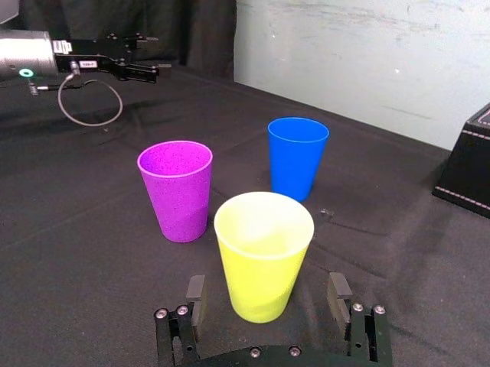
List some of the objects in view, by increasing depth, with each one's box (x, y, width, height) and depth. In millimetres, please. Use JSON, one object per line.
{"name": "yellow cup", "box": [214, 192, 100, 131], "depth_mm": 229}
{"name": "purple cup", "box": [137, 141, 76, 101], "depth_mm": 234}
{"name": "blue cup", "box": [268, 117, 61, 84], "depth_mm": 292}
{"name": "black leather box", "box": [433, 103, 57, 115], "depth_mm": 335}

